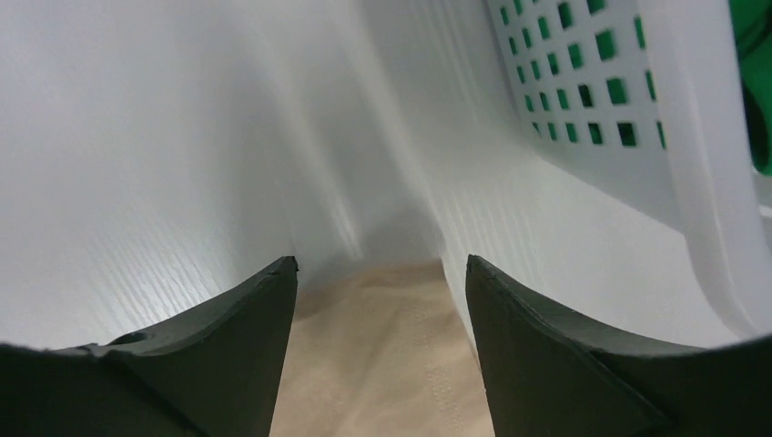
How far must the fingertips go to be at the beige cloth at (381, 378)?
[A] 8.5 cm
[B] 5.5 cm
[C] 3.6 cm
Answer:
[B]
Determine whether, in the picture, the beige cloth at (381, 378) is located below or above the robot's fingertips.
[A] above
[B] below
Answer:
[B]
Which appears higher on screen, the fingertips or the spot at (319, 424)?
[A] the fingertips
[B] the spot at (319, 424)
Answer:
[A]
